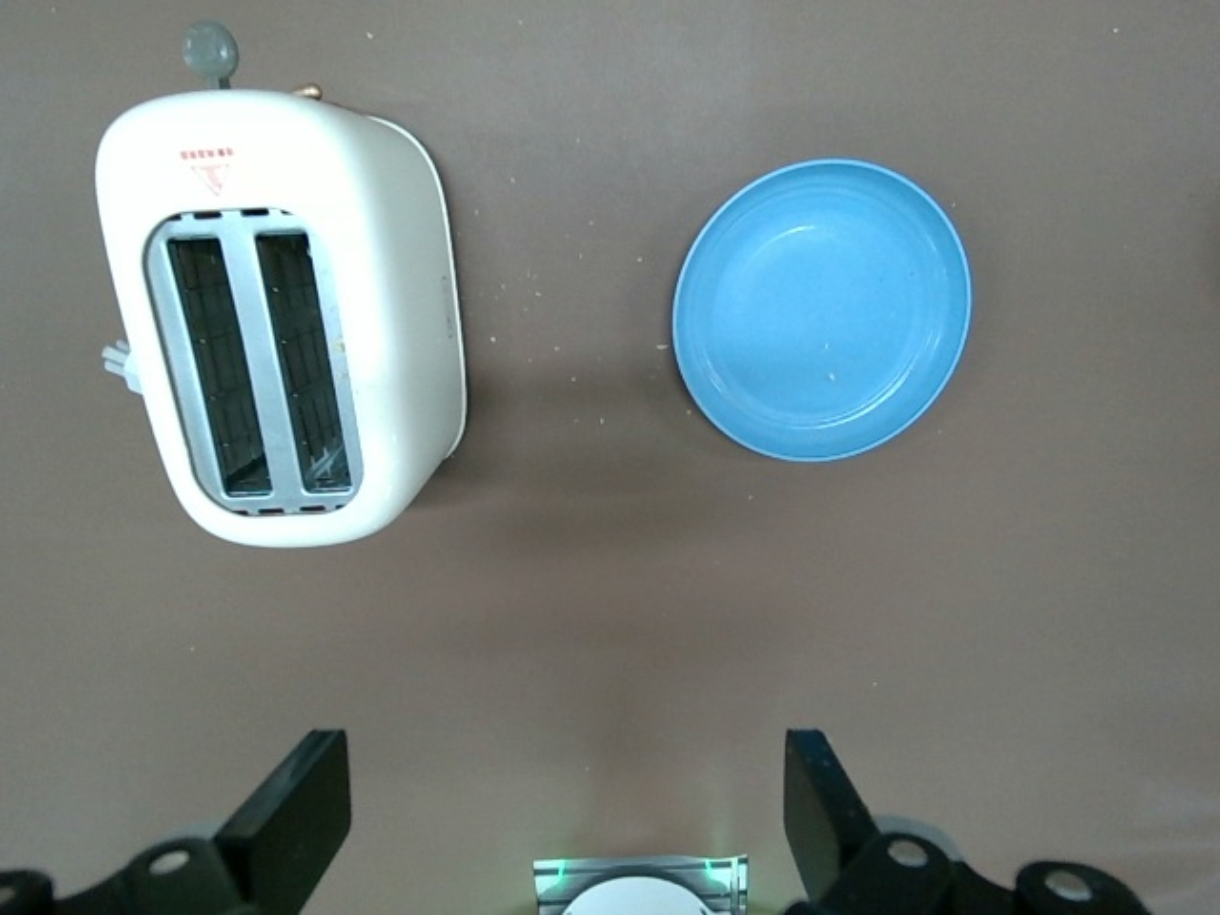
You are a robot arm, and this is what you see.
For a 16 inches opening, is the blue plate at column 820, row 307 narrow enough?
(a) Yes
(b) No
=> a
Next: the white toaster at column 288, row 315 or the blue plate at column 820, row 307, which is closer to the camera?
(a) the white toaster
(b) the blue plate
=> a
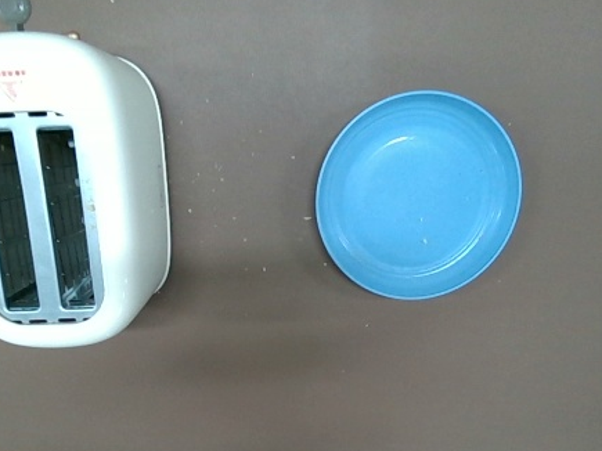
Next: the white two-slot toaster at column 54, row 192 or the blue plate at column 421, row 195, which is closer to the camera?
(a) the blue plate
(b) the white two-slot toaster
=> b
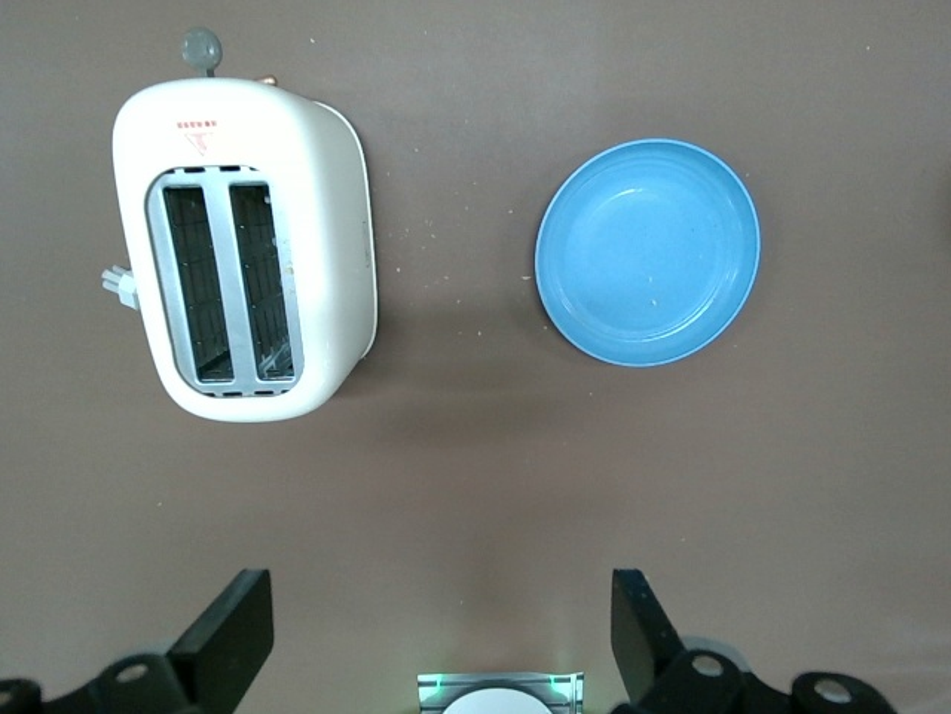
Next: the white toaster at column 245, row 252 or the blue plate at column 648, row 252, which is closer to the camera?
(a) the blue plate
(b) the white toaster
=> b
